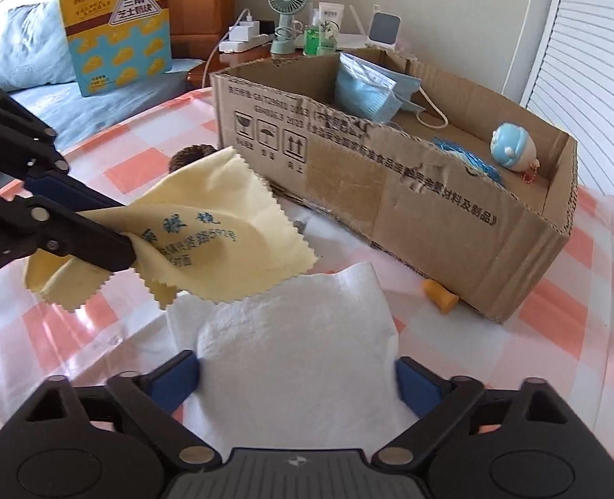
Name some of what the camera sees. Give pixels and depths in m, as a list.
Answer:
- white cloth (295, 331): 0.146 m

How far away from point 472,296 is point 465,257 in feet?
0.085

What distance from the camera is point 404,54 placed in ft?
2.518

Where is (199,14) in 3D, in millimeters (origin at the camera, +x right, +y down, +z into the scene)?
(-279, -640, 712)

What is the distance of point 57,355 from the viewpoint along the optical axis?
0.141 m

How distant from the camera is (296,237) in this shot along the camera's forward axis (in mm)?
139

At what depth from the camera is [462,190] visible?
0.150m

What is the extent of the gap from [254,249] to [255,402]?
63 mm

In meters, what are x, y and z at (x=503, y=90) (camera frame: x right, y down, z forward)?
(0.583, -0.488, 0.799)

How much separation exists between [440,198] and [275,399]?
124 mm

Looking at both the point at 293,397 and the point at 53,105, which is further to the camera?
the point at 53,105

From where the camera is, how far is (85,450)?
4.5 centimetres

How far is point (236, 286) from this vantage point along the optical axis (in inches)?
4.93

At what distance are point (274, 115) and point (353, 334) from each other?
0.145m

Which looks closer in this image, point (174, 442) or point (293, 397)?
point (174, 442)

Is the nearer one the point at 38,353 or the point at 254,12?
the point at 38,353

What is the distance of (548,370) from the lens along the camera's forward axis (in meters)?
0.154

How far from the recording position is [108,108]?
1.875 feet
